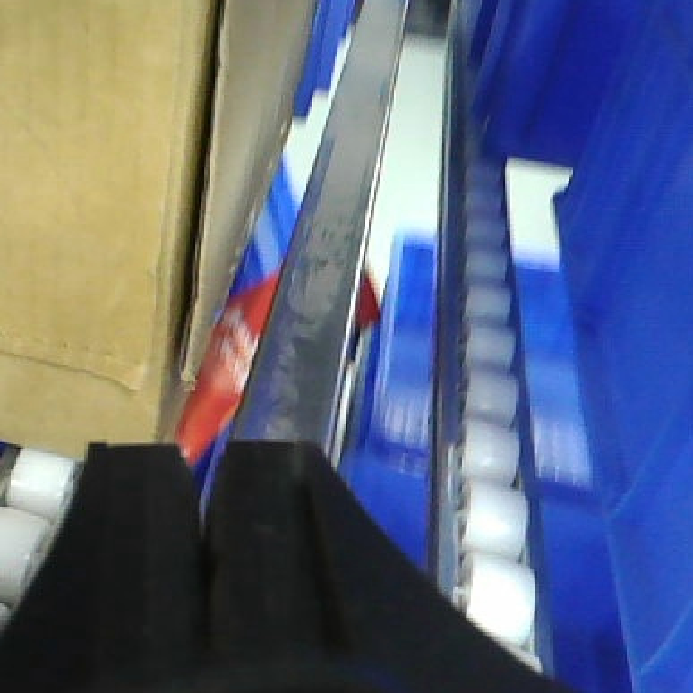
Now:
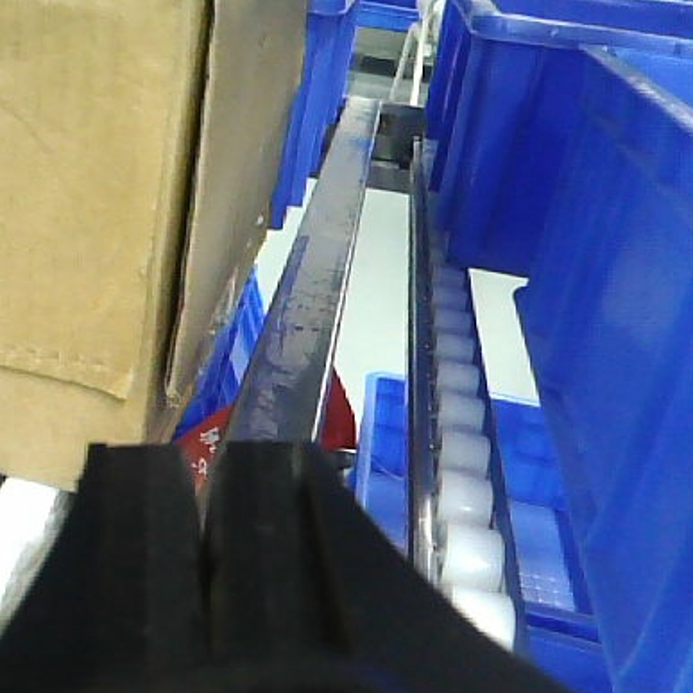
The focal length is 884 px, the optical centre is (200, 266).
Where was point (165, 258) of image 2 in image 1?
[176, 253]
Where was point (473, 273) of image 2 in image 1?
[510, 166]
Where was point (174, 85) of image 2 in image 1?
[180, 77]
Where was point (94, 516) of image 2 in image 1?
on the gripper
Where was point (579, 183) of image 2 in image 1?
[634, 95]
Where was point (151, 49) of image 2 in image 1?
[152, 38]
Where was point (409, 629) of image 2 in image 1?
on the gripper
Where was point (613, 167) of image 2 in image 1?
[674, 92]
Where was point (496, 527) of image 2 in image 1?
[522, 476]
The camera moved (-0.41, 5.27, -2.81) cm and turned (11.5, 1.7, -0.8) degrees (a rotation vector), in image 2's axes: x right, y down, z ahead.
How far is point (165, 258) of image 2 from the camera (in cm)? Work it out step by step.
Match in image 1: (176, 253)
Lens distortion: small
Without the rotation = (176, 253) rotated by (-11.5, -1.7, 0.8) degrees = (148, 432)
Disparity in y = 432 - 258 = 174 px
Pixels from centre = 432 - 266 = 166 px
Depth = (focal length * move down - pixels from centre * move ahead) / disparity = (884 * 5.27 - 166 * (-2.81)) / 174 = (4658.68 - (-466.46)) / 174 = 5125.14 / 174 = 29.5 cm
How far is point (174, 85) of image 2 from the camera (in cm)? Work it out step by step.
Match in image 1: (180, 77)
Lens distortion: small
Without the rotation = (180, 77) rotated by (-11.5, -1.7, 0.8) degrees = (156, 257)
Disparity in y = 257 - 85 = 172 px
Pixels from centre = 257 - 266 = -9 px
Depth = (focal length * move down - pixels from centre * move ahead) / disparity = (884 * 5.27 - (-9) * (-2.81)) / 172 = (4658.68 - 25.29) / 172 = 4633.39 / 172 = 26.9 cm
